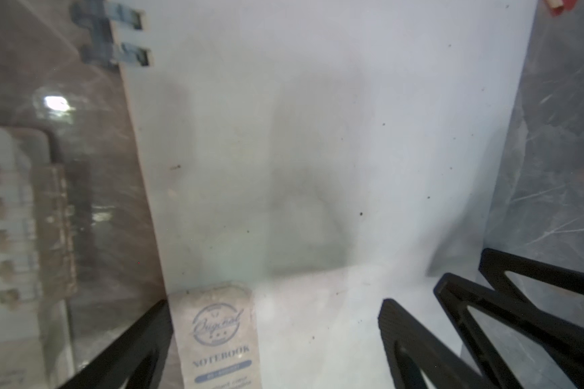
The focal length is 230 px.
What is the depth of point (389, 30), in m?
0.10
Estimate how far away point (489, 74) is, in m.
0.12
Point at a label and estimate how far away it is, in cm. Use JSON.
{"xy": [212, 314], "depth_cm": 10.3}
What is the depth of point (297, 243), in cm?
10.9
